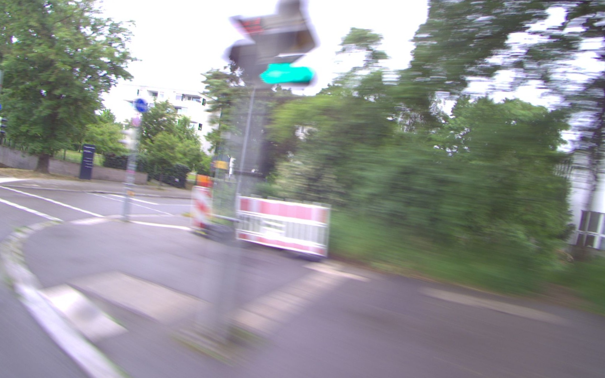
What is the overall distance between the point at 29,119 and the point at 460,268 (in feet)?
79.4

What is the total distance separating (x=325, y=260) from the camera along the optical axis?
690cm

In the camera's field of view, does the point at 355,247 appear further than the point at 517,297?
Yes

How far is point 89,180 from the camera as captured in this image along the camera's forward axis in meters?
23.8

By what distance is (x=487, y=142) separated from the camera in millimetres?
6494

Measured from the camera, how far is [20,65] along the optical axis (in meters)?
19.0

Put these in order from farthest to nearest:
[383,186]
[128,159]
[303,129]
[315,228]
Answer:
[128,159]
[303,129]
[315,228]
[383,186]

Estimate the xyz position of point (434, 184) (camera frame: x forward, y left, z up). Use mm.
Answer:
(6521, -2413, 70)

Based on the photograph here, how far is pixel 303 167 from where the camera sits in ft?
33.8

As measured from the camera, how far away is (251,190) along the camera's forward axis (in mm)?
3172

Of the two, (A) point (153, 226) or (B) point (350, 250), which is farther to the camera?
(A) point (153, 226)

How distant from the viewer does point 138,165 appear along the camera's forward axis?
1185 inches

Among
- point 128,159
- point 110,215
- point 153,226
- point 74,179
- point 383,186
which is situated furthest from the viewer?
point 128,159

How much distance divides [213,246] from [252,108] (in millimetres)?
4792

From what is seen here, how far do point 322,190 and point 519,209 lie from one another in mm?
5064

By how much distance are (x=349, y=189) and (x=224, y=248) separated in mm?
5856

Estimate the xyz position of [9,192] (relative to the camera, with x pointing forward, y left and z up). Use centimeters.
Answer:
(1462, 1229, -13)

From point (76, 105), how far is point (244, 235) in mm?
22780

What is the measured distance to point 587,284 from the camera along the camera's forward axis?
610 cm

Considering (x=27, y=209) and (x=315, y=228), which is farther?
(x=27, y=209)

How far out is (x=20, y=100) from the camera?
21.8 metres

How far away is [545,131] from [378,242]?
18.3ft

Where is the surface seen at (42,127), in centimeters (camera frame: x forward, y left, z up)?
(2077, 1544, 352)
